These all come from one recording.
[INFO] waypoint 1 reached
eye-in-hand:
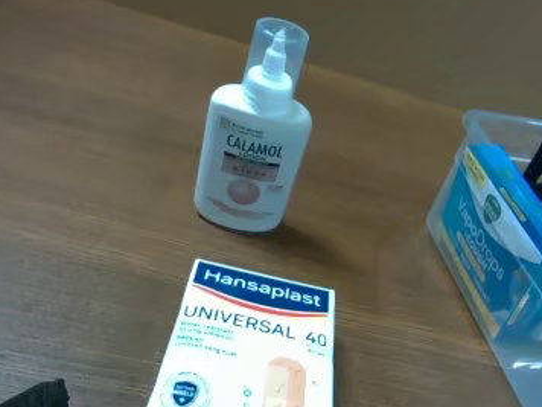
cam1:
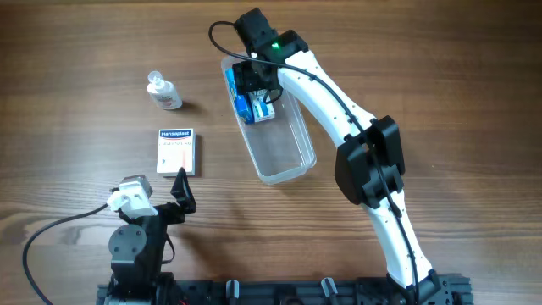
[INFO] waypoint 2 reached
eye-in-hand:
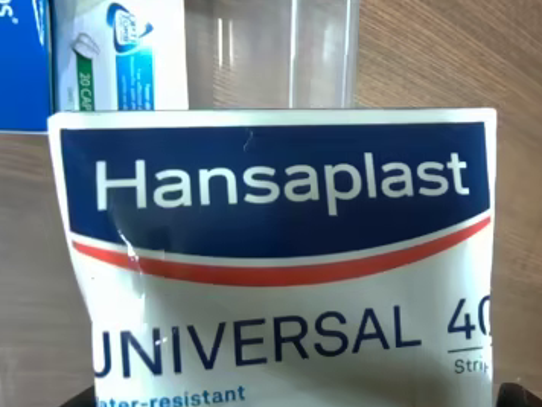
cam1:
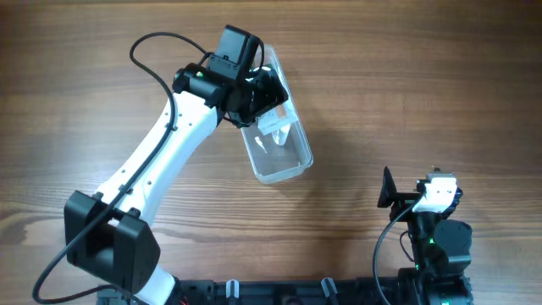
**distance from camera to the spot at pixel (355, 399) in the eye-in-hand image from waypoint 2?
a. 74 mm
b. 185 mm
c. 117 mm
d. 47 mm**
a

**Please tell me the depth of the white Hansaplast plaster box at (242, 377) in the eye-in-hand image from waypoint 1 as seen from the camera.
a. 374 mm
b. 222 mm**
b

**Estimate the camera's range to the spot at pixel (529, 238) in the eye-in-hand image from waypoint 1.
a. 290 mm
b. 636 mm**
a

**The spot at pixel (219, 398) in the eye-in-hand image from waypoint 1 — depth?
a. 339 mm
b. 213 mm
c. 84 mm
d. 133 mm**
b

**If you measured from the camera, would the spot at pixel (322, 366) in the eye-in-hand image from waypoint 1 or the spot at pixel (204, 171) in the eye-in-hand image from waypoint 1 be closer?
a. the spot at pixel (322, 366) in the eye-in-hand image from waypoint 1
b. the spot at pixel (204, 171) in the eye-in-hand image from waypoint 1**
a

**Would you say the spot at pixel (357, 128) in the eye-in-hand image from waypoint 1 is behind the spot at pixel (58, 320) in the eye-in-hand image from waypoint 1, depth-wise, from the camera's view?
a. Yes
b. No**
a

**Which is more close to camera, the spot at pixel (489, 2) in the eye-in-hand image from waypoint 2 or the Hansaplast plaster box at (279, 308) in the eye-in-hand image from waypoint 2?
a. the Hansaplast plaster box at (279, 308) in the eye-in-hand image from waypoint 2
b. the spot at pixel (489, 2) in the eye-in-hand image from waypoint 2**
a

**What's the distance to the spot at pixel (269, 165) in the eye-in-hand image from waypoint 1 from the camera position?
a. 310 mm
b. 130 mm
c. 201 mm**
a

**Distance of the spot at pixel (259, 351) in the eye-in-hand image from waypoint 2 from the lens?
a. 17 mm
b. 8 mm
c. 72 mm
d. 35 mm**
c

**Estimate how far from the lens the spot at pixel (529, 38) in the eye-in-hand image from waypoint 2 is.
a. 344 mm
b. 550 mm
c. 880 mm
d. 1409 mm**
a

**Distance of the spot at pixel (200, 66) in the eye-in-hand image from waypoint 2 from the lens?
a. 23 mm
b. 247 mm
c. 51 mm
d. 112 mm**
b

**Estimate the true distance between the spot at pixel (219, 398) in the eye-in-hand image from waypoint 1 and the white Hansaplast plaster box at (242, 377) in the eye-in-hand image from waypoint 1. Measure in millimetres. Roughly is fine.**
14 mm

